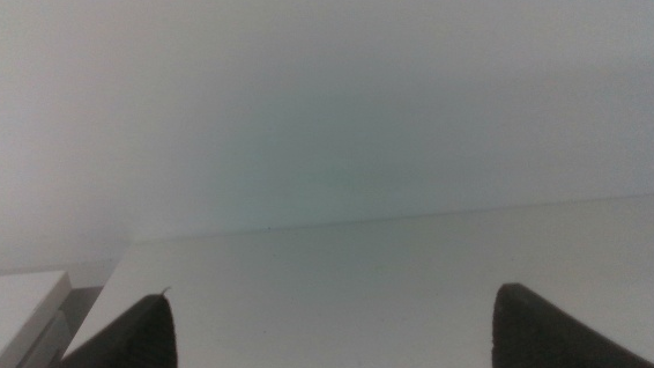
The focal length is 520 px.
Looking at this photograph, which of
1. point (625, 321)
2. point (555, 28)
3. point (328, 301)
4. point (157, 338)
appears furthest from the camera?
point (555, 28)

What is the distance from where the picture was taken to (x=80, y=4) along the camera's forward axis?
55.2cm

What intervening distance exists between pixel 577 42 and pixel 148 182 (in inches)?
20.60

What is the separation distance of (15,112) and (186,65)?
20.1cm

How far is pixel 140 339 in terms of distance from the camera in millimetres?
98

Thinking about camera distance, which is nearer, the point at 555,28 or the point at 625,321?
the point at 625,321

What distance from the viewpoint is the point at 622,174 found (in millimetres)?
667

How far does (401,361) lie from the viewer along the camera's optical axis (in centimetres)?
41.3

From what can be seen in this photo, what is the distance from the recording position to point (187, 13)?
56.2 cm

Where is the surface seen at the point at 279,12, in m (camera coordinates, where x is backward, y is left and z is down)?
(-0.567, 0.052, -0.185)

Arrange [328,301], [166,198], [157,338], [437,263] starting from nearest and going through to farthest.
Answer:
[157,338]
[328,301]
[437,263]
[166,198]

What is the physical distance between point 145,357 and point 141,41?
53.2 cm

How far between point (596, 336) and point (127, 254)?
2.024 feet

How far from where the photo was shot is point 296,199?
0.651m

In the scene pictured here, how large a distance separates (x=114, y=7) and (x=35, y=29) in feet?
0.290

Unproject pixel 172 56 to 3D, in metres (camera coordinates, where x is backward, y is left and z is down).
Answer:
(-0.577, 0.169, -0.140)

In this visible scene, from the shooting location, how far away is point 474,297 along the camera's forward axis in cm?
48.9

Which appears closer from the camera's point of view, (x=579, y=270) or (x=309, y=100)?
(x=579, y=270)

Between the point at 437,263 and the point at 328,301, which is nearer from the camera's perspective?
the point at 328,301

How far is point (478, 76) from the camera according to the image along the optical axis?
0.608 metres

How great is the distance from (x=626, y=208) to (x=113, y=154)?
0.615 metres

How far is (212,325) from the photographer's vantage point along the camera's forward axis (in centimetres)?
48.0

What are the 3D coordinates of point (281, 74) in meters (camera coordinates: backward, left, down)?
(-0.592, 0.051, -0.123)
